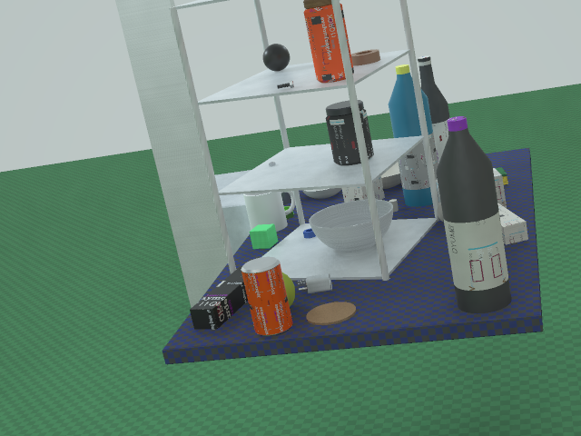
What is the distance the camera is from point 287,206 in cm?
227.8

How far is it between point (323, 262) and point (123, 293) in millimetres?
2171

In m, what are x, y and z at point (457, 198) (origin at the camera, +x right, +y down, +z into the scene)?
(0.258, -0.030, 1.480)

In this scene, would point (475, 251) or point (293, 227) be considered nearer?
point (475, 251)

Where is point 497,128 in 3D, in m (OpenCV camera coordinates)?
(1.160, -0.500, 5.343)

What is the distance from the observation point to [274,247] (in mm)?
2049

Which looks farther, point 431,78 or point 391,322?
point 431,78

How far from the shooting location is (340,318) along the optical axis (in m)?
1.61

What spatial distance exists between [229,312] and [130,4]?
1577mm

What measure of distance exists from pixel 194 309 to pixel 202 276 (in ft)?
5.15

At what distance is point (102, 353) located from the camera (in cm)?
335.1

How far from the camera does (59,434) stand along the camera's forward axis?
111.04 inches

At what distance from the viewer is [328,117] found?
72.77 inches

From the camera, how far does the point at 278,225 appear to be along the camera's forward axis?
2.17m

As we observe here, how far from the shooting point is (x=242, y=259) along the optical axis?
2032 mm

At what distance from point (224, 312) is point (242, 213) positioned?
5.425 feet

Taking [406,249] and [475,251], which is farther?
[406,249]

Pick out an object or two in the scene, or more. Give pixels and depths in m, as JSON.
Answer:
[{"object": "coaster", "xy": [330, 313], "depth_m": 1.642}, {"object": "jar", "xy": [347, 133], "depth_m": 1.829}]
